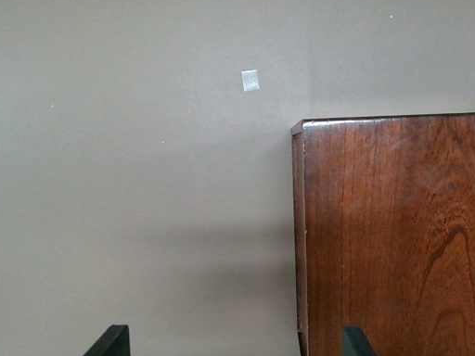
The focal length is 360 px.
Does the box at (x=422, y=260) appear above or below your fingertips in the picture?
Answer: above
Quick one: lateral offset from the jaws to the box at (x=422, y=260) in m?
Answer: right by 0.179
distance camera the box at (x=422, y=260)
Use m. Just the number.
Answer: 0.368
